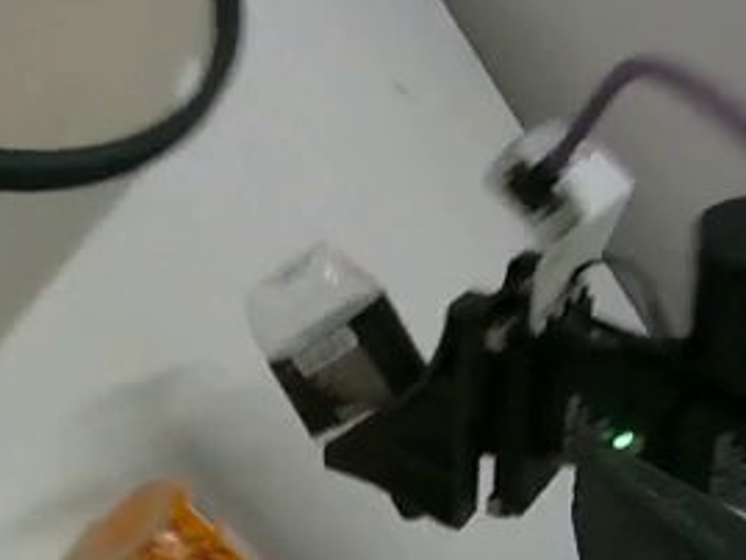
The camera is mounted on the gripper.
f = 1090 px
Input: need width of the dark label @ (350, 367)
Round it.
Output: About 4 centimeters, judging by the image.
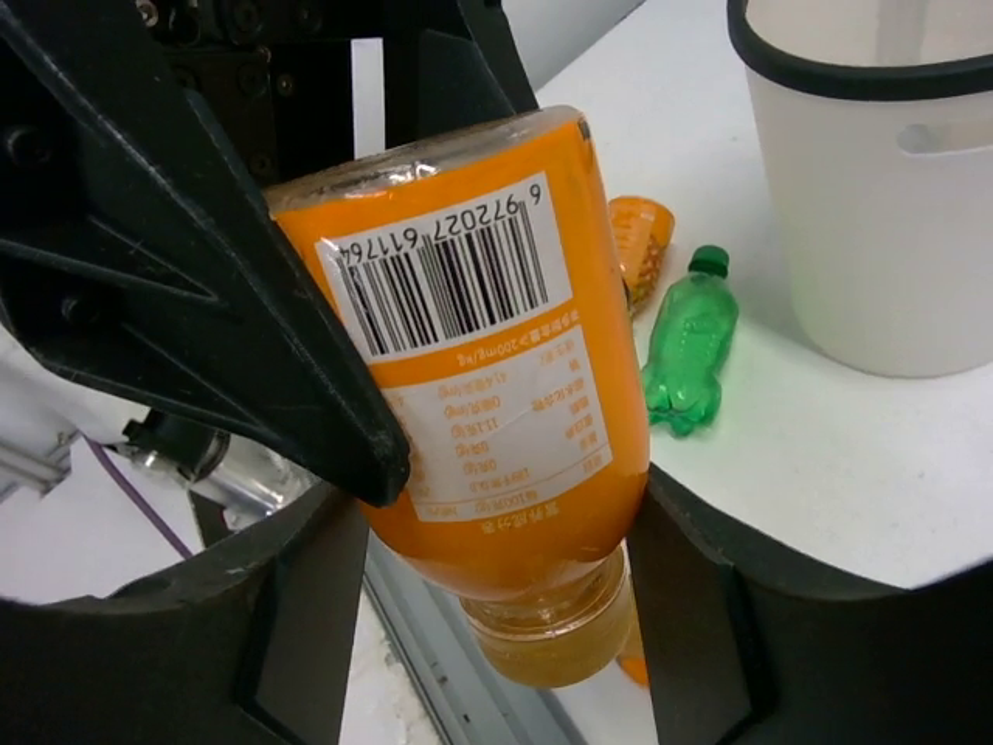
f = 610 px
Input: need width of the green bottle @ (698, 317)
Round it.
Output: About 6 centimeters, judging by the image.
